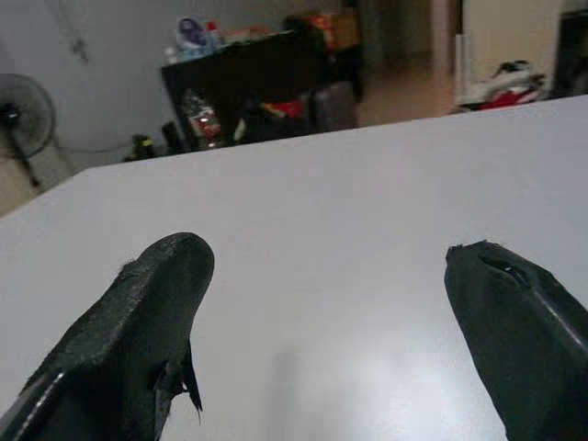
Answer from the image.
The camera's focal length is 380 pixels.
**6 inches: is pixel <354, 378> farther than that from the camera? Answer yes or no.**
Yes

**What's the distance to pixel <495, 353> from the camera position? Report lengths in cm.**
Approximately 7.9 centimeters

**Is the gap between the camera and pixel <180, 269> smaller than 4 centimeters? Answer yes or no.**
No

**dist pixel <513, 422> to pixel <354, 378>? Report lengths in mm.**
Approximately 157 millimeters

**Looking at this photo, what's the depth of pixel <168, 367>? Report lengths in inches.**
Approximately 2.9 inches

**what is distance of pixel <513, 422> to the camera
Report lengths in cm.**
Approximately 7.4 centimeters

